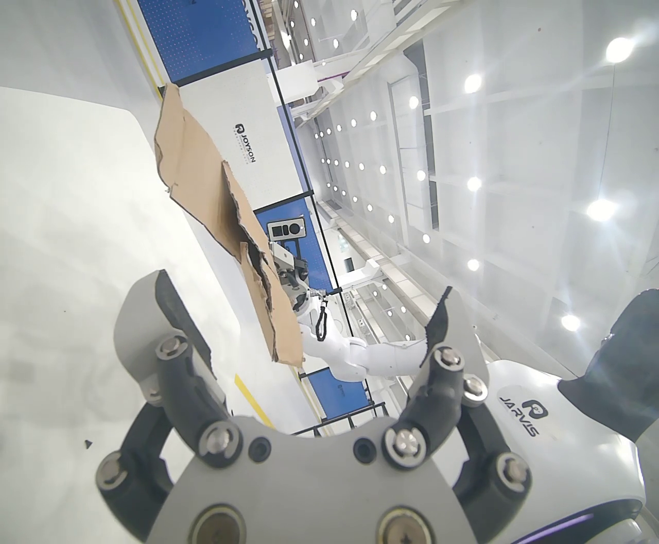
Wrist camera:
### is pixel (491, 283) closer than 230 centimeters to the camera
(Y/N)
N

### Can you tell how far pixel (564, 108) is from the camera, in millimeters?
2660 millimeters or so.

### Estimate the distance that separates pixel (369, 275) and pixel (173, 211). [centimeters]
It comes to 679.5 centimeters.

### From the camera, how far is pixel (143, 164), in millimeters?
Roughly 472 millimeters from the viewpoint.

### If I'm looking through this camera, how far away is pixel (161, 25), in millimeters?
The depth is 2111 millimeters.

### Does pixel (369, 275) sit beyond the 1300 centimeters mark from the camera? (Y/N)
N

